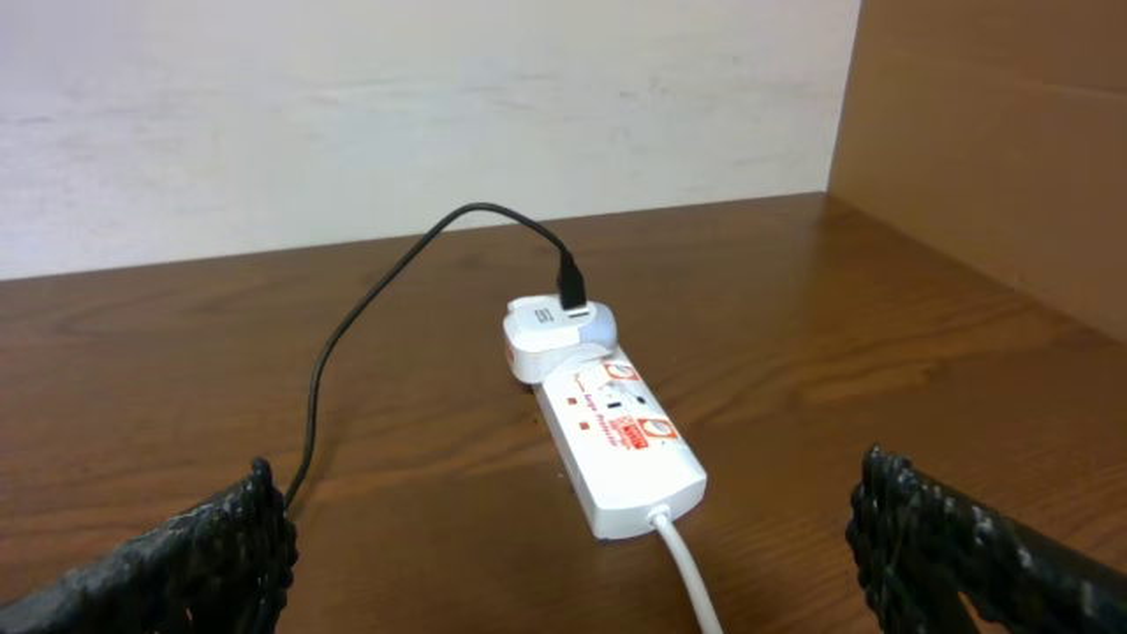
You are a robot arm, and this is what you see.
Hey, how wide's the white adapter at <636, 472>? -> 6.4 cm
